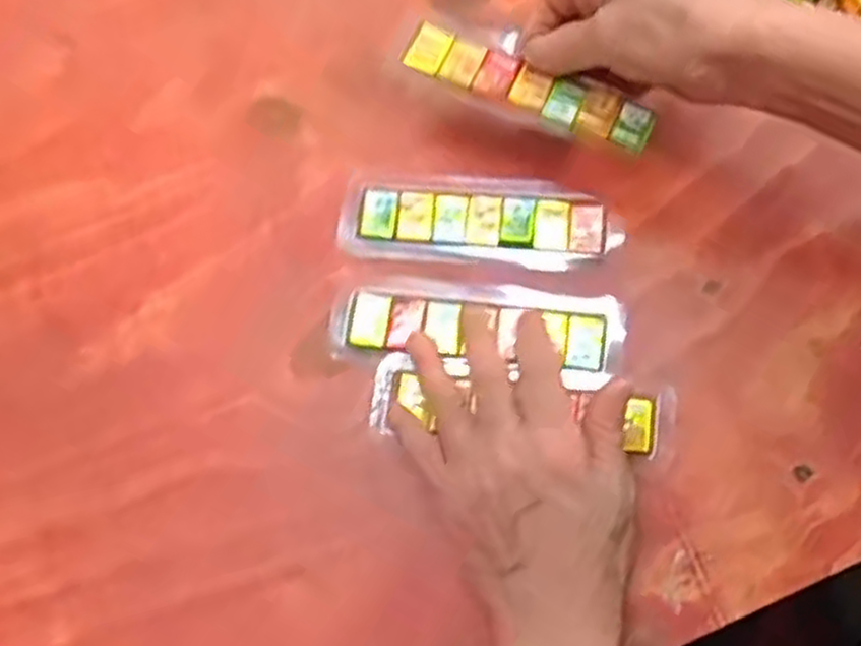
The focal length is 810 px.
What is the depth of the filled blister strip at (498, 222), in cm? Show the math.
Endpoints: (341, 211), (624, 231)
Physical size ≈ 14.0 cm
Apparent size = √((624 - 341)² + (231 - 211)²) = 284 px
Distance = focal length · physical size / apparent size = 810 · 14.0 / 284 = 39.9 cm
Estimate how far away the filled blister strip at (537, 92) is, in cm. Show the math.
Endpoints: (413, 30), (648, 144)
Physical size ≈ 12.3 cm
Apparent size = √((648 - 413)² + (144 - 30)²) = 261 px
Distance = focal length · physical size / apparent size = 810 · 12.3 / 261 = 38.2 cm
